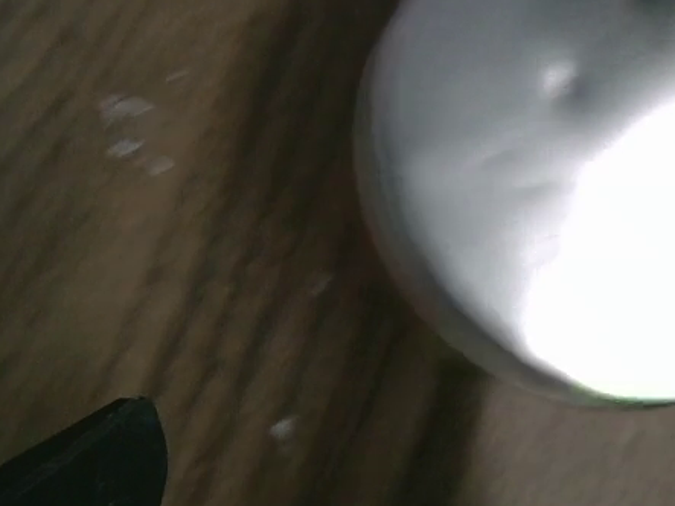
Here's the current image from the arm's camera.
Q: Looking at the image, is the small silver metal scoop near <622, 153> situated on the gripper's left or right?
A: From what I can see, right.
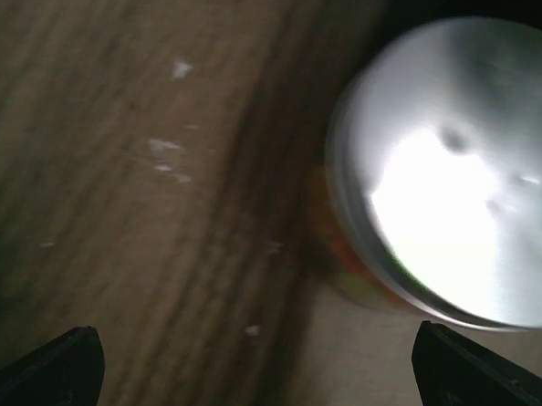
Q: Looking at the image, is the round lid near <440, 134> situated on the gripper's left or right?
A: From what I can see, right.
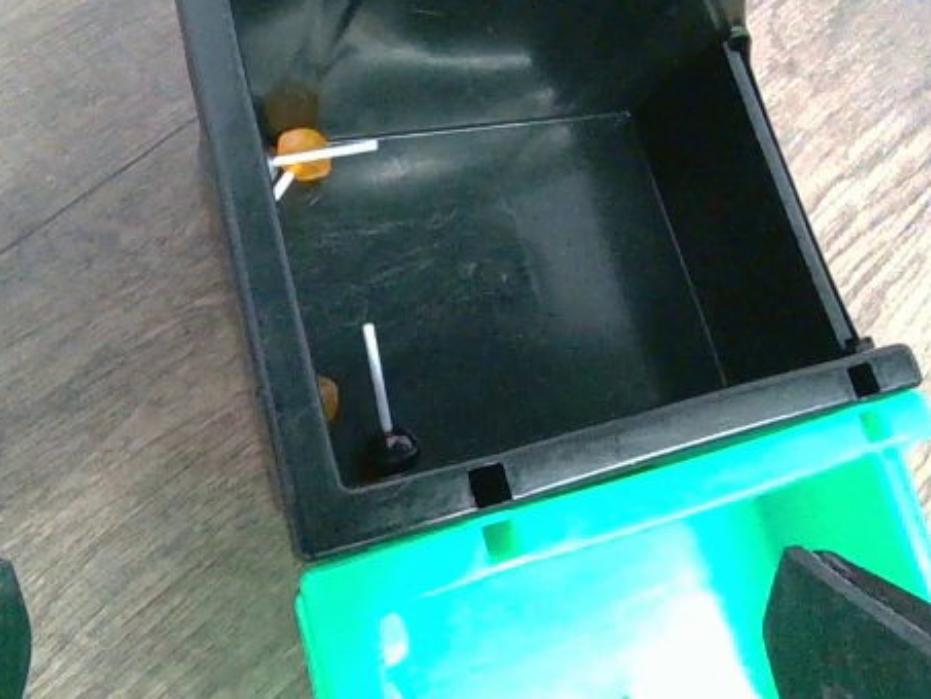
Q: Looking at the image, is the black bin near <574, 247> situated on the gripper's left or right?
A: From what I can see, right.
